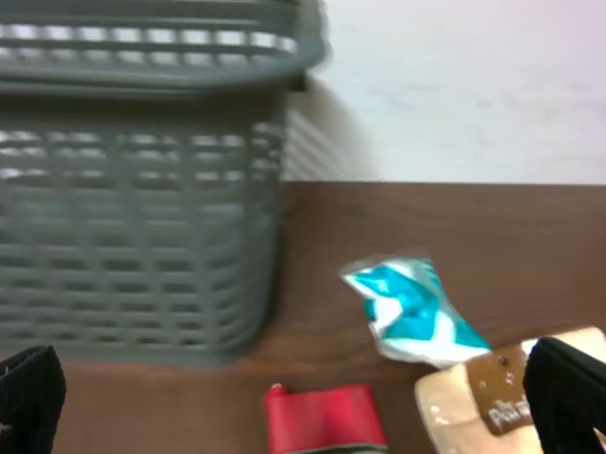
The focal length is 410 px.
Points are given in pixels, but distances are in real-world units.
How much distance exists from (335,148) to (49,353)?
0.55 m

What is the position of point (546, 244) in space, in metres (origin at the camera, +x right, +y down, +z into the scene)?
(0.316, 0.022, 0.528)

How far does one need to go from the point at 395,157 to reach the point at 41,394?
58.8 centimetres

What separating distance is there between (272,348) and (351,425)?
0.369 ft

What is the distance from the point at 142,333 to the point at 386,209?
372 mm

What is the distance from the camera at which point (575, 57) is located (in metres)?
0.53

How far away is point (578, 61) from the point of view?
1.757 ft

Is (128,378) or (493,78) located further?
(493,78)

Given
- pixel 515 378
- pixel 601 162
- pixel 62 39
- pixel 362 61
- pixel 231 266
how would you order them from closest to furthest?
pixel 231 266, pixel 515 378, pixel 62 39, pixel 362 61, pixel 601 162

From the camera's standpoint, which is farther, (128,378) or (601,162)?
(601,162)

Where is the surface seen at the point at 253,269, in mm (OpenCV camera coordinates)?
(-37, 31, 302)

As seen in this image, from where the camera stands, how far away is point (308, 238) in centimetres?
52.5

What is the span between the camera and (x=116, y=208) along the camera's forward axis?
0.786ft

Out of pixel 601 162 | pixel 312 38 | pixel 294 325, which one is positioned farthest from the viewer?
pixel 601 162

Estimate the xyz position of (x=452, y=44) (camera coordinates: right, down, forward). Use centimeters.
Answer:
(19.4, -23.6, 52.5)

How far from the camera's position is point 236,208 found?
247 millimetres

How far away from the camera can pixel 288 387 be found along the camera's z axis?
0.36 meters

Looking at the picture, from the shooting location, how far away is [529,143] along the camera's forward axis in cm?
60.7

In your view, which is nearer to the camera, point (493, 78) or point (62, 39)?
point (62, 39)

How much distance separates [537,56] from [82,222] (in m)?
0.57

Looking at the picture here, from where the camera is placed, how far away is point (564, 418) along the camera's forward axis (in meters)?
0.08

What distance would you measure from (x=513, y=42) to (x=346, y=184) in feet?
0.95

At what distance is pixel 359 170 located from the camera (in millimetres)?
638
